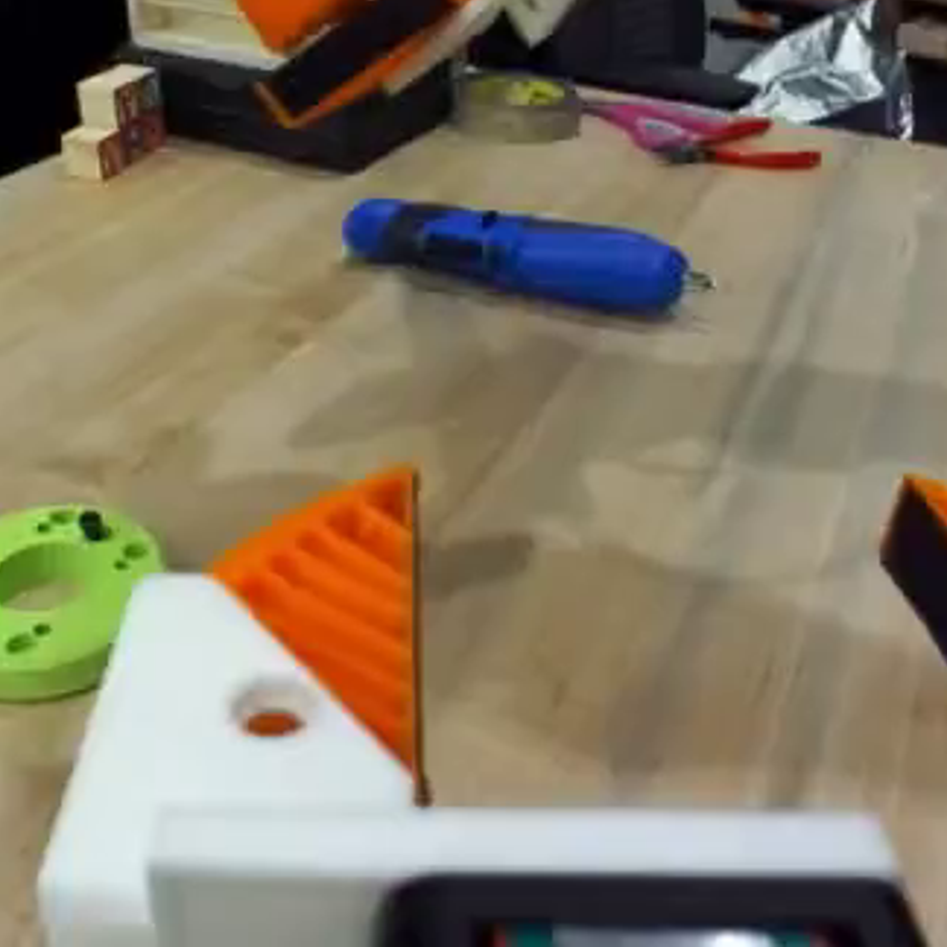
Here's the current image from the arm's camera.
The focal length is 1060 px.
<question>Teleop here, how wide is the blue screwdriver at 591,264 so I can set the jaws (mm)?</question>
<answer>Just about 43 millimeters.</answer>
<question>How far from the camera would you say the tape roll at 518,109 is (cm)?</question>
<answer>Somewhere near 85.2 centimeters.</answer>
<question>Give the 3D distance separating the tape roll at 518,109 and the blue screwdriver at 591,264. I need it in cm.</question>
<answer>About 30.7 centimeters apart.</answer>
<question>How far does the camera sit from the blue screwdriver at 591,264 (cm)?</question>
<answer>Around 59.4 centimeters.</answer>
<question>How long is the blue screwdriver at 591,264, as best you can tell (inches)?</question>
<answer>I'd say 9.0 inches.</answer>
